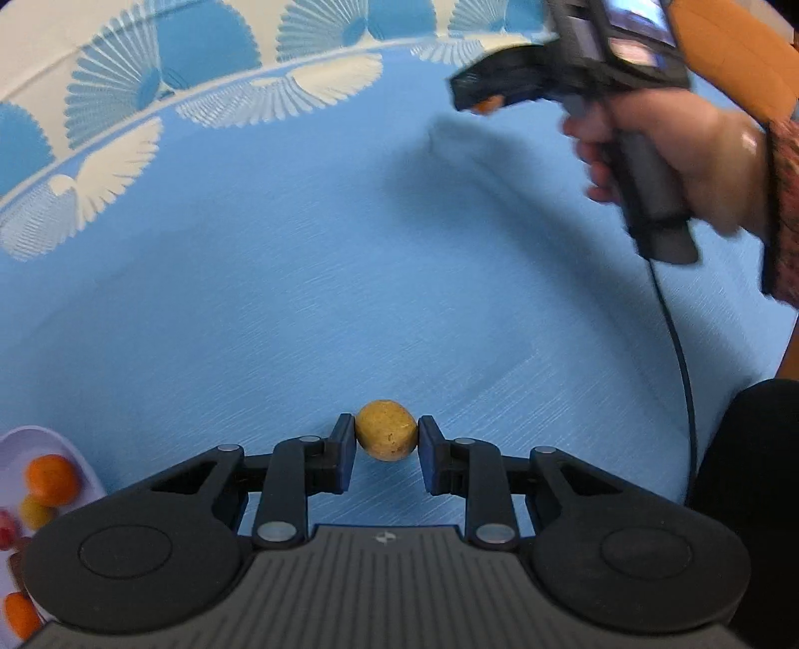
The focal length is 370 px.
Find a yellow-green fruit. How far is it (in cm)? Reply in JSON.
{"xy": [387, 433], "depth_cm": 14.0}
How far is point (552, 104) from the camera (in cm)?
35.1
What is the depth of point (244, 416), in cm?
18.4
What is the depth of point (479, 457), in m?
0.10
